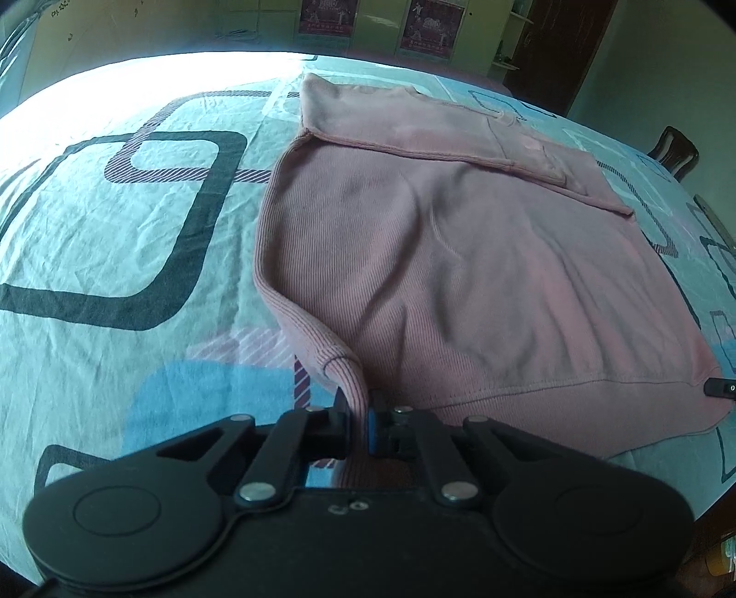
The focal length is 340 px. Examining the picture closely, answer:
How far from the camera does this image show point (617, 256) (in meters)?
0.31

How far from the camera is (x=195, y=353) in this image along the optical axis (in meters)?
0.17

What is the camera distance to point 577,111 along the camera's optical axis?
2569 mm

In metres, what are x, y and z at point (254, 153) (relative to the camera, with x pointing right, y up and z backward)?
(-0.101, 0.151, -0.289)

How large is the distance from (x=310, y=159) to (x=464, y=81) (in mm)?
1685

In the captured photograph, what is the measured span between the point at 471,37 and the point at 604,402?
108.67 inches

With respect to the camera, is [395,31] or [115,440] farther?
[395,31]

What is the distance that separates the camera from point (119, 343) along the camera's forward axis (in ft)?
0.52

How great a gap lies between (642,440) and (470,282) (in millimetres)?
181

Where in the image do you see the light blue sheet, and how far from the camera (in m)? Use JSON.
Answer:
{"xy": [138, 257], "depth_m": 0.194}

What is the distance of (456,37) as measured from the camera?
184.0 cm

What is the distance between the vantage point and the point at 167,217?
0.721ft

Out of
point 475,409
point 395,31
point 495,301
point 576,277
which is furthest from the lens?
point 395,31

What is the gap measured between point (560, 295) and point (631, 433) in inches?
4.81

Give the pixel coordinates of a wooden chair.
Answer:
[675,149]

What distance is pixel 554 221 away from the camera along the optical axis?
12.35 inches

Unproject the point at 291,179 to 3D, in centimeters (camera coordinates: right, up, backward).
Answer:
(-5.8, 11.2, -26.6)

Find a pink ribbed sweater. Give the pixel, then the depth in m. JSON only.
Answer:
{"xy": [460, 257], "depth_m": 0.246}

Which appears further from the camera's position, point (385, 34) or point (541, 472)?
point (385, 34)

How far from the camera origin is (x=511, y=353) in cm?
19.9
